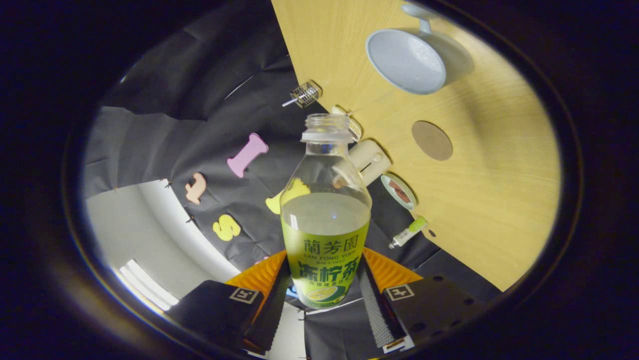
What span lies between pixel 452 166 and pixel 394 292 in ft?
1.141

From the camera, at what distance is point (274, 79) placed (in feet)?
2.390

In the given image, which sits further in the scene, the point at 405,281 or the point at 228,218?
the point at 228,218

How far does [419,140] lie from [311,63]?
466mm

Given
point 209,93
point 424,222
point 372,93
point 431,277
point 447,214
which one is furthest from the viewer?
point 209,93

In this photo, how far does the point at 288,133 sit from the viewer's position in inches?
31.70

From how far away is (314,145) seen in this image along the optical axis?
3.54 inches

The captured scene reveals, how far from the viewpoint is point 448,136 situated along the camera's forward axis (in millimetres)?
221

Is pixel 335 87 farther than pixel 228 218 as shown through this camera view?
No

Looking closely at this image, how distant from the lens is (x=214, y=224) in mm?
965

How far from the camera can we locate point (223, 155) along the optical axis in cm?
86.6

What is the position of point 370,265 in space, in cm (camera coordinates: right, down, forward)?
(3.4, 6.8, 9.8)

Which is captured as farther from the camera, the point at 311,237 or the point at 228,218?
the point at 228,218

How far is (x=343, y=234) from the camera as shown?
0.082 m

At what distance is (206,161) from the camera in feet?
2.880

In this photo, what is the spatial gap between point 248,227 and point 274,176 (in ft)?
1.469

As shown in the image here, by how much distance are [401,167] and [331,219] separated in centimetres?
49.4

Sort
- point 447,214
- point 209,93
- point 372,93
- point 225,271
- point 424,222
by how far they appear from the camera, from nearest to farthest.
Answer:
point 372,93 < point 447,214 < point 424,222 < point 209,93 < point 225,271

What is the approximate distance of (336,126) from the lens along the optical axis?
87 mm

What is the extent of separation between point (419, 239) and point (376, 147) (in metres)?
0.737

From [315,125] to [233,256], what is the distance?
53.60 inches

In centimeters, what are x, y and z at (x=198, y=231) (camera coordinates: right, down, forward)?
(-116.5, 51.2, 108.5)

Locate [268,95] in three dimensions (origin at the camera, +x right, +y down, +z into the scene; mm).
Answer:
(-320, -581, 760)
